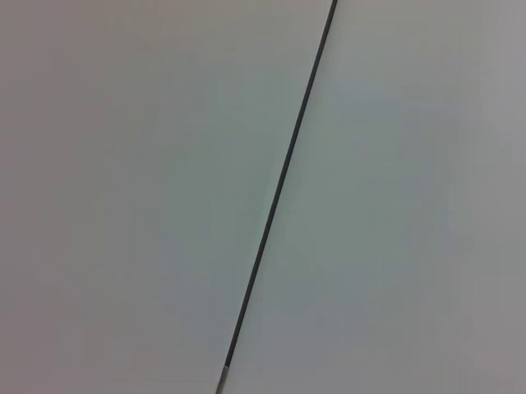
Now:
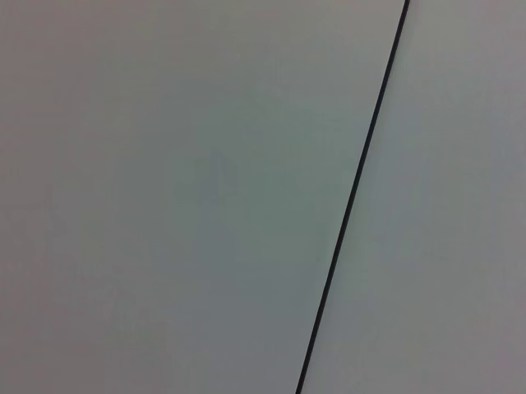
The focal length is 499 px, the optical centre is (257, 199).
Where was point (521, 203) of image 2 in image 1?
[447, 161]
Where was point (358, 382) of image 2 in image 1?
[292, 333]
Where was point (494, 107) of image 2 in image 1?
[424, 69]
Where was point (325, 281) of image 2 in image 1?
[261, 238]
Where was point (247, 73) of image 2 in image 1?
[185, 33]
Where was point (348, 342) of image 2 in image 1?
[283, 296]
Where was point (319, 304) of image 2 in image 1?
[256, 261]
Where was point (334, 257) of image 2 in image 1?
[271, 215]
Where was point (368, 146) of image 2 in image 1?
[304, 107]
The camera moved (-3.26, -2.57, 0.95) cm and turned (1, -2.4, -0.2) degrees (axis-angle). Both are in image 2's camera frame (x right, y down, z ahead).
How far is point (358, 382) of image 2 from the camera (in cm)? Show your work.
Match in image 1: (292, 333)
Lens distortion: small
Corrected for the turn = (292, 333) rotated by (-1, 2.4, 0.2) degrees = (313, 343)
Disparity in x = 313 − 358 = -45 px
Pixels from centre = 313 − 257 = 56 px
Depth = (focal length × move right − pixels from centre × move ahead) ÷ disparity = (499 × (-3.26) − 56 × 0.95) ÷ (-45) = (-1626.74 − 53.2) ÷ (-45) = -1679.94 ÷ (-45) = 37.3 cm
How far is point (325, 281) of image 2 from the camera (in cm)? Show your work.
Match in image 1: (261, 238)
Lens distortion: small
Corrected for the turn = (261, 238) rotated by (-1, 2.4, 0.2) degrees = (282, 247)
Disparity in x = 282 − 325 = -43 px
Pixels from centre = 282 − 257 = 25 px
Depth = (focal length × move right − pixels from centre × move ahead) ÷ disparity = (499 × (-3.26) − 25 × 0.95) ÷ (-43) = (-1626.74 − 23.75) ÷ (-43) = -1650.49 ÷ (-43) = 38.4 cm
